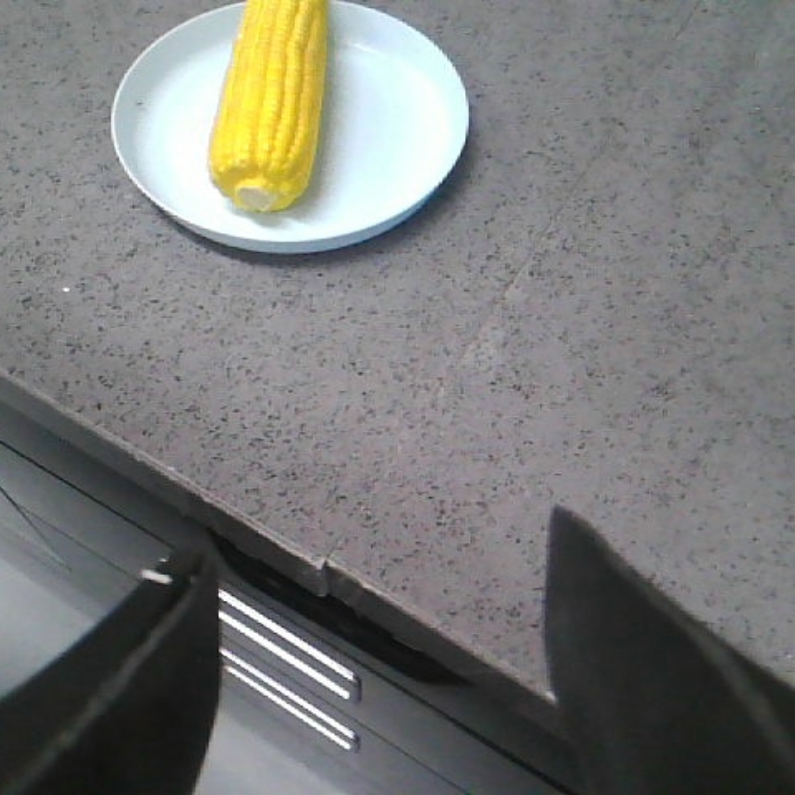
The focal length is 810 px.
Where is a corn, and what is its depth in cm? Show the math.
Pixel: (267, 125)
Opposite edges: (222, 92), (321, 112)
Span in pixels = √((321 - 222)² + (112 - 92)²) = 101 px
Physical span ≈ 4.9 cm
Depth = focal length × physical span / span in pixels = 810 × 4.9 / 101 = 39.3 cm
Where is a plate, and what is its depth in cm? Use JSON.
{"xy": [396, 103], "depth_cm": 45.4}
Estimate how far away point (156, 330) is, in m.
0.37
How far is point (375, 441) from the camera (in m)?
0.35
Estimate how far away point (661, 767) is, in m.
0.08
